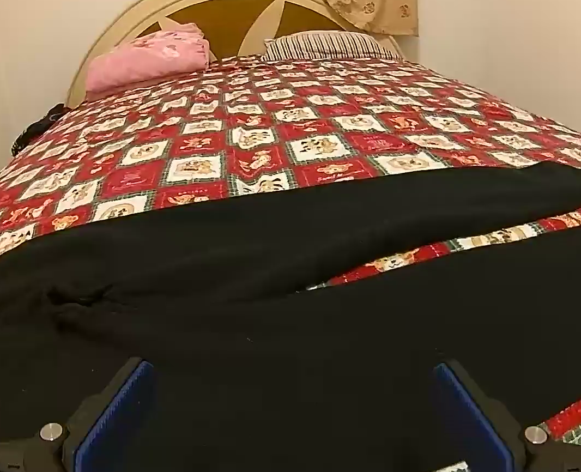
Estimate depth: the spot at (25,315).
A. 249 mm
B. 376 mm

A. 249 mm

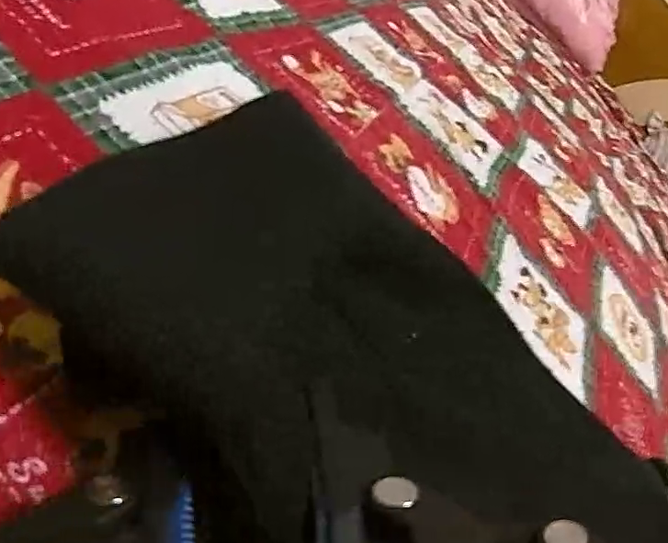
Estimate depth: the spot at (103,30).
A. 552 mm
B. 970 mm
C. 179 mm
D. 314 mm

C. 179 mm

